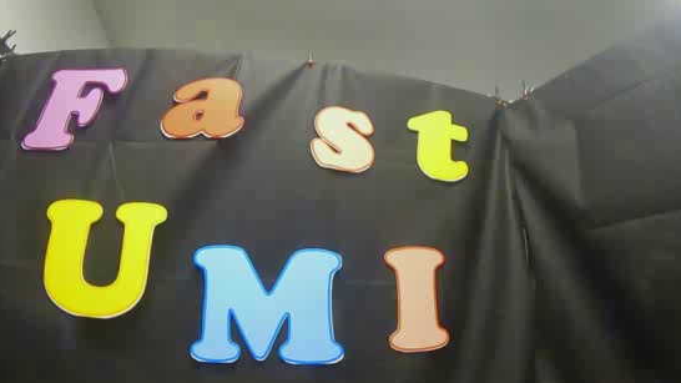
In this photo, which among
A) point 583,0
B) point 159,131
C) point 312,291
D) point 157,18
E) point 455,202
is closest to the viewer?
point 312,291

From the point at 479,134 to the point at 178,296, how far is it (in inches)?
45.56

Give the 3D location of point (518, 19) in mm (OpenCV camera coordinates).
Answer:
(811, -1001, 1669)

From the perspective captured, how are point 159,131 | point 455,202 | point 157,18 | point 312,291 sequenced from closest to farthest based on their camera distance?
point 312,291 < point 159,131 < point 455,202 < point 157,18

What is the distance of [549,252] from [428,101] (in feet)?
2.506

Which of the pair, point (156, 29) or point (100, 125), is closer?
point (100, 125)

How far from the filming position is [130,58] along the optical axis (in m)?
1.202

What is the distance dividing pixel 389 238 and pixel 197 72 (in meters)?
0.881

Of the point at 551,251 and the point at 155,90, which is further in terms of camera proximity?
the point at 155,90

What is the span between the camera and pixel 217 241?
99.5cm

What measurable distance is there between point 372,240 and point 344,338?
316mm

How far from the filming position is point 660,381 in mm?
545

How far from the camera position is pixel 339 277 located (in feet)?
3.364

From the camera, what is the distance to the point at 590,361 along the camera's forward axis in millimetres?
741

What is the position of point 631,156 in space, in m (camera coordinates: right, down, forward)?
(0.733, -0.137, 0.834)

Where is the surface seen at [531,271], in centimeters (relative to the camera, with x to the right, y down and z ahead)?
(55.4, 25.1, 104.9)

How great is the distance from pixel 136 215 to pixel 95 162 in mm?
248

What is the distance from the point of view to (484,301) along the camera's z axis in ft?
3.446

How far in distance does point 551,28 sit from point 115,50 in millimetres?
1889

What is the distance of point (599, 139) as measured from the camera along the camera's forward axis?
3.138 ft

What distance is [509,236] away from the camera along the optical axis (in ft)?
3.736

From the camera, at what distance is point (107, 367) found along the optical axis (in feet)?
2.517

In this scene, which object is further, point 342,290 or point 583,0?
point 583,0
